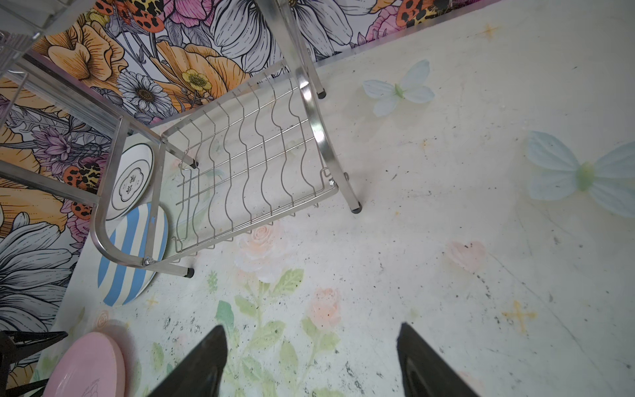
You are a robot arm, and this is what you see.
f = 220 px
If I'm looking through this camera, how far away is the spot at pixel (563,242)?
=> about 8.8 in
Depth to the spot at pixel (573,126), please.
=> about 10.0 in
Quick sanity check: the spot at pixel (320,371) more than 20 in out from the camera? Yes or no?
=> no
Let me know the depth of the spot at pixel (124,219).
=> about 19.7 in
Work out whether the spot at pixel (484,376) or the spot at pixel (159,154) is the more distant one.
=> the spot at pixel (159,154)
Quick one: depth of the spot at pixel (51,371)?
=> about 17.1 in
